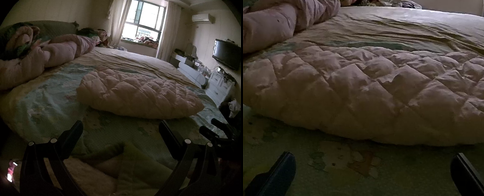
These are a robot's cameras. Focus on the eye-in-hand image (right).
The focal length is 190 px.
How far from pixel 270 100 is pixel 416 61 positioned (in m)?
0.288

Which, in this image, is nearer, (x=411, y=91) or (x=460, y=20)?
(x=411, y=91)

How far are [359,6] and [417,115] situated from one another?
2.099 m

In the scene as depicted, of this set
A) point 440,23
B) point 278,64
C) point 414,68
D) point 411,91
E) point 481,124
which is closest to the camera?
point 481,124

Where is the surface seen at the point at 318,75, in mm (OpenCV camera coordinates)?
(-78, -40, 329)

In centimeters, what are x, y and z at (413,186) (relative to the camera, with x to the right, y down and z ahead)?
(6.5, 11.7, 22.7)

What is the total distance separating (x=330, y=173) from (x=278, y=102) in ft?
0.522

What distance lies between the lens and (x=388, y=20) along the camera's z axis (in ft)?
3.826

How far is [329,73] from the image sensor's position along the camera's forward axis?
33.8 cm

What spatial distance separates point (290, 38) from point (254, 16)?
10.41 inches

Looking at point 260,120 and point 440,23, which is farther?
point 440,23

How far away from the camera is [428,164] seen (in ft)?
0.845

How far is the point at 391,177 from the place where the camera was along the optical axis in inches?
9.62

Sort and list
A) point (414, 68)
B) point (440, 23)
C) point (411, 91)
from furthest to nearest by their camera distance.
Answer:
point (440, 23), point (414, 68), point (411, 91)

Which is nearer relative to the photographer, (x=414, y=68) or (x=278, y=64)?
(x=414, y=68)

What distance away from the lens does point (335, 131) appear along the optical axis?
0.980 feet

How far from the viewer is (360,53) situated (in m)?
0.418

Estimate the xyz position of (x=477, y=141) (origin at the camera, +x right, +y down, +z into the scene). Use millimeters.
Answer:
(168, 65, 241)

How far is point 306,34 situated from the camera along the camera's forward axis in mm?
1044

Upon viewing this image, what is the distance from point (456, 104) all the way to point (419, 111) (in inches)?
2.24

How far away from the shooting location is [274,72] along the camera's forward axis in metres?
0.370

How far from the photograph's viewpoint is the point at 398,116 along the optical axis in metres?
0.271

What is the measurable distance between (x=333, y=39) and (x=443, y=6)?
2.316m
